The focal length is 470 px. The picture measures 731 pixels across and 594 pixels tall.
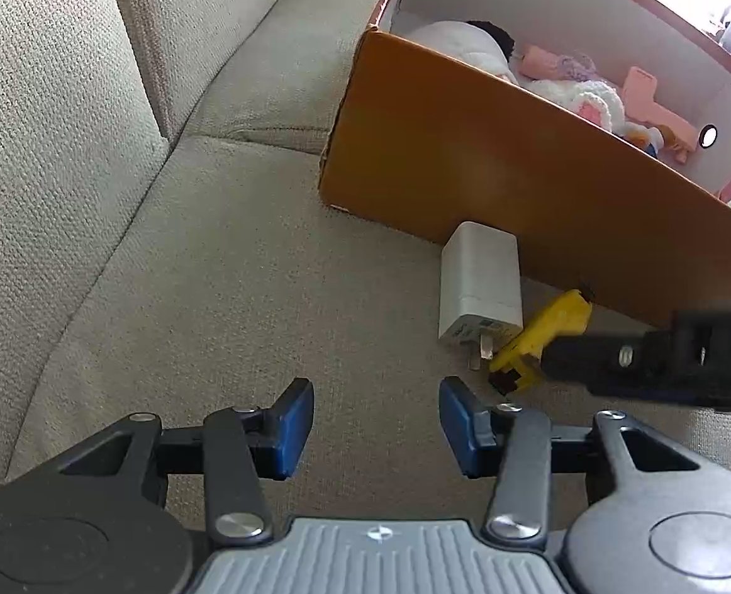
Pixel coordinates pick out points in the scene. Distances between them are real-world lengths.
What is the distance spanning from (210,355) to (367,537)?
163mm

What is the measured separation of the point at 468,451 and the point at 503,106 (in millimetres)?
130

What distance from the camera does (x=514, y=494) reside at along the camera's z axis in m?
0.07

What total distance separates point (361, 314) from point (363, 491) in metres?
0.09

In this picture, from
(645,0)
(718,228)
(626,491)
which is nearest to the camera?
(626,491)

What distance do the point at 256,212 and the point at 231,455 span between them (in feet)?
0.61

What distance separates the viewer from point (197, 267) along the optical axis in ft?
0.75

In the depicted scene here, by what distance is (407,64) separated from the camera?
15.9 cm

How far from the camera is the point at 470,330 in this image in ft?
0.71

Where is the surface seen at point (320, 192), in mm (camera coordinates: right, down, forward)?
(-25, -57, 251)

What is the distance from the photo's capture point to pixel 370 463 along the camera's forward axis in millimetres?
192

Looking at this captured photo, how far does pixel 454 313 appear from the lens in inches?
8.46

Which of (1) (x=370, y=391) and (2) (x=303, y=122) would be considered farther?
(2) (x=303, y=122)

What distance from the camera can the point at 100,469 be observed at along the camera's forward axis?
0.08 meters

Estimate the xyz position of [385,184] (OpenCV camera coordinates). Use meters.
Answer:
(0.010, -0.056, 0.228)

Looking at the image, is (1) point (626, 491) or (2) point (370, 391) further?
(2) point (370, 391)

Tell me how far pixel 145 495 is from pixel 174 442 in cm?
2.3

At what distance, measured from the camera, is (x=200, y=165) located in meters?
0.26

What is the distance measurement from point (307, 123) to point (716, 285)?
27.4 centimetres

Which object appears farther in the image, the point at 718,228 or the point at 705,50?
the point at 705,50

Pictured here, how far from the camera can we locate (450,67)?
15.5 centimetres

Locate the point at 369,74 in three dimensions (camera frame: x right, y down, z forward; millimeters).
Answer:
(1, -86, 167)

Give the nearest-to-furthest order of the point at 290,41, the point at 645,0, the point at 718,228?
the point at 718,228 → the point at 645,0 → the point at 290,41
